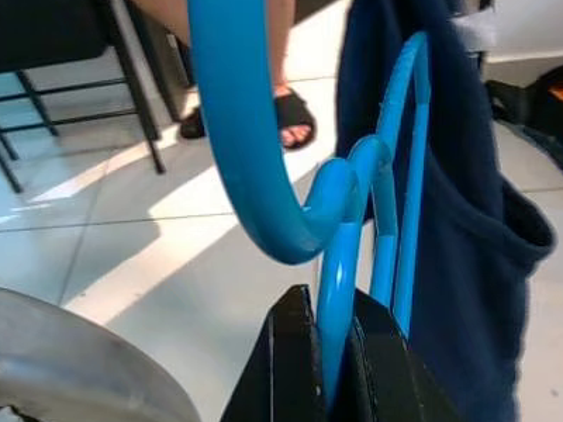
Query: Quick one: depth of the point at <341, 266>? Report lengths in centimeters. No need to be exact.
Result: 9
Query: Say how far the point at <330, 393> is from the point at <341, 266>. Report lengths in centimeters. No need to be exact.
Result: 2
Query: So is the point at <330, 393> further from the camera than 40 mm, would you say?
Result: Yes
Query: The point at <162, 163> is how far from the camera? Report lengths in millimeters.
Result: 1309
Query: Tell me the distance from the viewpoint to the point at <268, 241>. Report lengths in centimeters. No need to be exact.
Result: 7
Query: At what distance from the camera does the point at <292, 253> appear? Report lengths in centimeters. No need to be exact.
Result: 7
